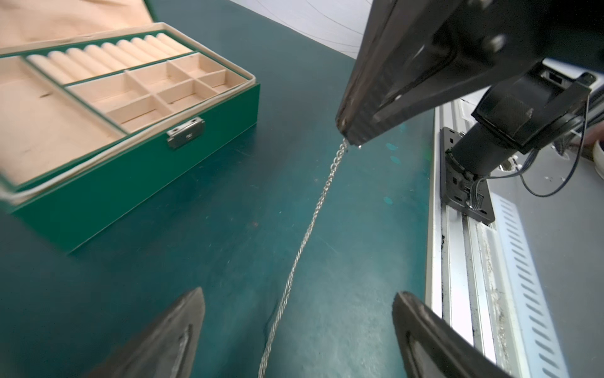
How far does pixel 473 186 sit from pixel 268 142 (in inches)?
12.03

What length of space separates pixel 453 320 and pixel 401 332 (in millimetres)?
155

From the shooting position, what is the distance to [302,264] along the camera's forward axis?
0.194 m

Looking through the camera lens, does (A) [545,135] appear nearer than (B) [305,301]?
No

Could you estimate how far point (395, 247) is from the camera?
0.753ft

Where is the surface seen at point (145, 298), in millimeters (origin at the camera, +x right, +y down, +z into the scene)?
(-111, 78, 152)

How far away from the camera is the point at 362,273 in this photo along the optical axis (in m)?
0.203

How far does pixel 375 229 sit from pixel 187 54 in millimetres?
298

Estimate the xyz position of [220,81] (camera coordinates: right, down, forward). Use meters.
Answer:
(-0.097, -0.116, 0.260)

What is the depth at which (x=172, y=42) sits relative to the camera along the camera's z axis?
0.274 metres

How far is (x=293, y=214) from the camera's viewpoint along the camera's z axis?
8.82 inches

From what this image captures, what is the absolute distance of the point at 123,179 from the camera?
0.166m

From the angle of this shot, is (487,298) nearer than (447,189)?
Yes

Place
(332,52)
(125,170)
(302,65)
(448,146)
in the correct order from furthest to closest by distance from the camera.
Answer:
(332,52) → (302,65) → (448,146) → (125,170)

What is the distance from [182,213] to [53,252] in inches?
3.41

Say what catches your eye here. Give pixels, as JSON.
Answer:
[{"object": "jewelry chain", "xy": [310, 229]}]

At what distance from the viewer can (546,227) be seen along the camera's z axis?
0.308 meters

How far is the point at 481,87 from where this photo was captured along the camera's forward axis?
8.2 centimetres
